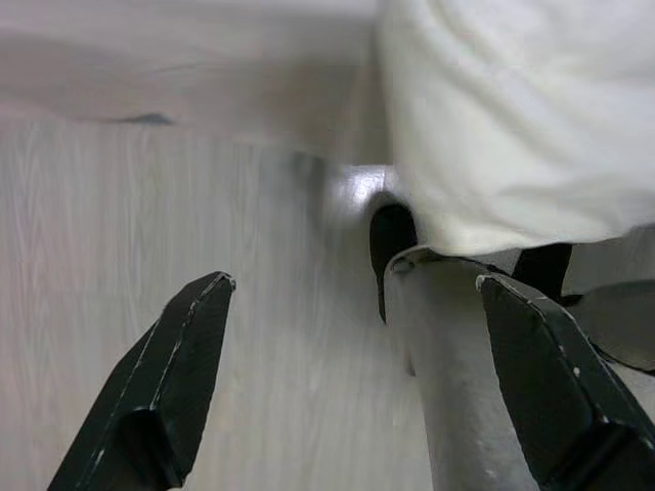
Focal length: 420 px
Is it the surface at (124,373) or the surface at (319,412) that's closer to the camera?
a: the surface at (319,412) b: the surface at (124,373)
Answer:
b
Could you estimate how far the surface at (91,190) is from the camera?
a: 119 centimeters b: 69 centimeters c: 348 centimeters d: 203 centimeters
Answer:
b
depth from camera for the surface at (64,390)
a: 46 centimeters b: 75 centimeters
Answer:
b
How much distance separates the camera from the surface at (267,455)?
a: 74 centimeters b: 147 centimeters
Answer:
a
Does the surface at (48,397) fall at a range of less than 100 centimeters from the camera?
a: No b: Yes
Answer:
b
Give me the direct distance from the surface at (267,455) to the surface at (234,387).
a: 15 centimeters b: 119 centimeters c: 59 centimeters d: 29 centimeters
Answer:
a
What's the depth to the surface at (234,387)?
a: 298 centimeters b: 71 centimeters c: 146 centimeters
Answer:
b
